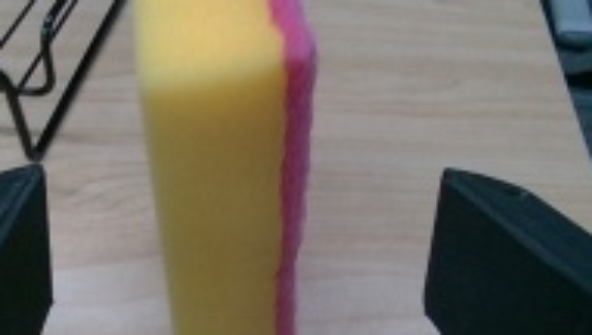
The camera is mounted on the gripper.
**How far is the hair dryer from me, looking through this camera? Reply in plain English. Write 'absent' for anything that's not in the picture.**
absent

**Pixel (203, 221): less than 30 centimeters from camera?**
Yes

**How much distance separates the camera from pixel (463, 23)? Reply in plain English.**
It's about 31 centimeters away.

